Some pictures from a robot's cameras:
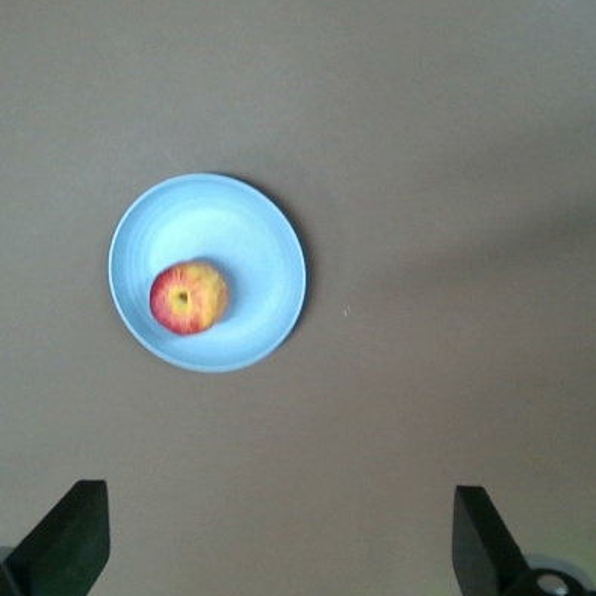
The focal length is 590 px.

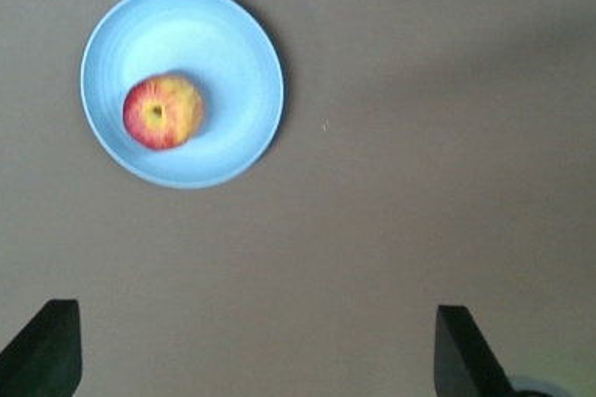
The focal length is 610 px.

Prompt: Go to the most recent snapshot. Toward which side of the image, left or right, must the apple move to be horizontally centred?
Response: right

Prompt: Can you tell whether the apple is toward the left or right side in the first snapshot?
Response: left

